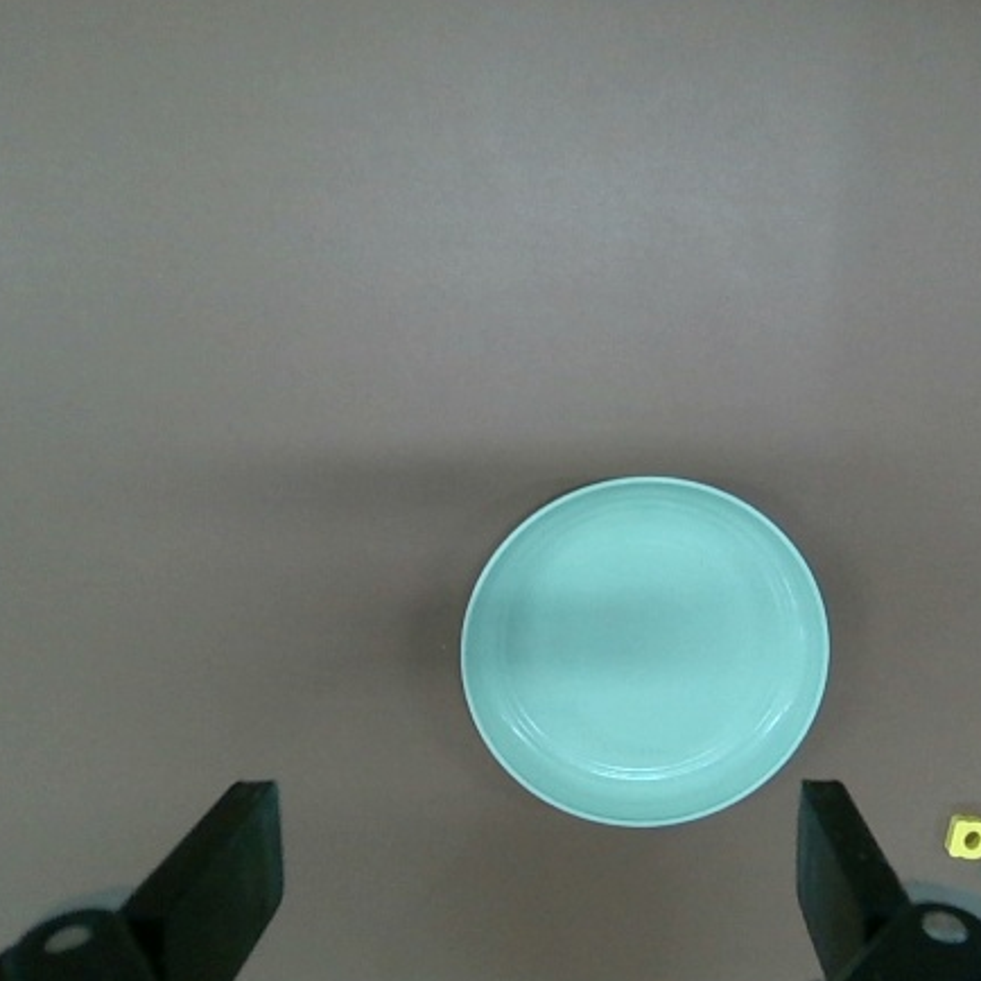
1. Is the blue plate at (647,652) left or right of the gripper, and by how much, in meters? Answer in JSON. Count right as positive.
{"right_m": 0.038}
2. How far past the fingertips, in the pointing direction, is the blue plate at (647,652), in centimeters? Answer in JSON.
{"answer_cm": 32.3}
